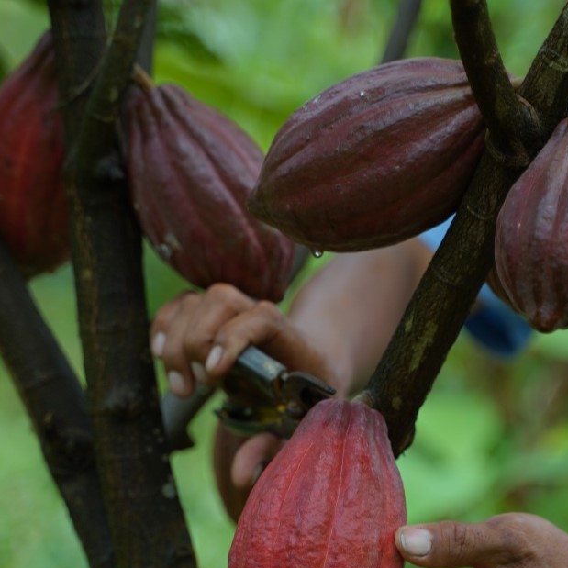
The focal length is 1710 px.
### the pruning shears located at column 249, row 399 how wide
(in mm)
About 59 millimetres, judging by the image.

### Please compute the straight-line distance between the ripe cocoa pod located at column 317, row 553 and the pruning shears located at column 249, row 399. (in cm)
Just about 30.9 centimetres.

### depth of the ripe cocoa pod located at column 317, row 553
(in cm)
Looks like 93.2 centimetres.

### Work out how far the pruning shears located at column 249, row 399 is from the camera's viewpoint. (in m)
It's about 1.227 metres away.

